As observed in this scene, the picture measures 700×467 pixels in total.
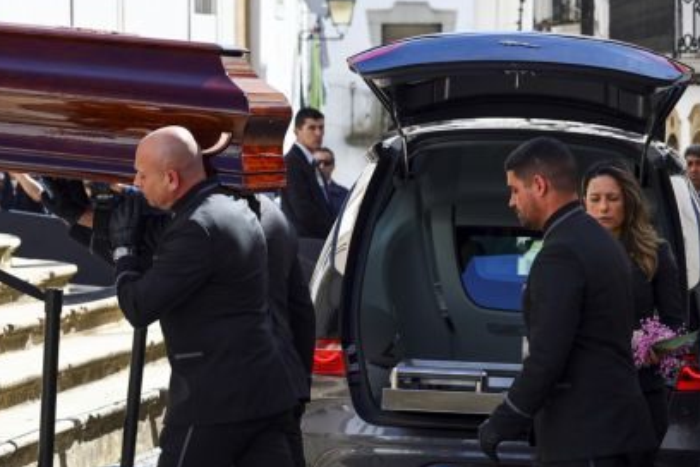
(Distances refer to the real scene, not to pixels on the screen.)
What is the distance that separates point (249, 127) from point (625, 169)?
4.69ft

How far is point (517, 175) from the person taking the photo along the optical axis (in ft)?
24.4

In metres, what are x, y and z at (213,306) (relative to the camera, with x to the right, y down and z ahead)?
(-0.41, 0.22, 7.51)

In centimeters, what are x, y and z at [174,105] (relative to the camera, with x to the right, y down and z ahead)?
(-64, -46, 898)

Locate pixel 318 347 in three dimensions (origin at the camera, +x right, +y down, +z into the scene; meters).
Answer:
(-0.12, 0.44, 9.50)

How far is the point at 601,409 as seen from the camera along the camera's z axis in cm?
737

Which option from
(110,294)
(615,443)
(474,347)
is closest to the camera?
(615,443)

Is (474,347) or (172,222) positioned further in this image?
(474,347)

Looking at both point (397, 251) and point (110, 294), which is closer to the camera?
point (397, 251)

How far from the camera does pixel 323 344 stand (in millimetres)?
9495

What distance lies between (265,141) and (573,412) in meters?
2.14

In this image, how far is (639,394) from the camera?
7448 mm

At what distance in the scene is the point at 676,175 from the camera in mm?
9976

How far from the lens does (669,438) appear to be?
906cm

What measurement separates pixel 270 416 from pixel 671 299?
2170 mm

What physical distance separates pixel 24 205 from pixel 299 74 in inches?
855

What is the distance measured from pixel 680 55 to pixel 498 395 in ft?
56.3

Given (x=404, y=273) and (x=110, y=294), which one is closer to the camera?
(x=404, y=273)

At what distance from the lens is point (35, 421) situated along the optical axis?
38.3ft

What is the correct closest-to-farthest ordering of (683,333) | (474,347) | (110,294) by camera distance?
(683,333)
(474,347)
(110,294)

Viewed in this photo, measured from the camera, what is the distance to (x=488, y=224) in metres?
10.8

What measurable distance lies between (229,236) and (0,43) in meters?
1.94

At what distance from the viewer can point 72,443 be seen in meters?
11.8
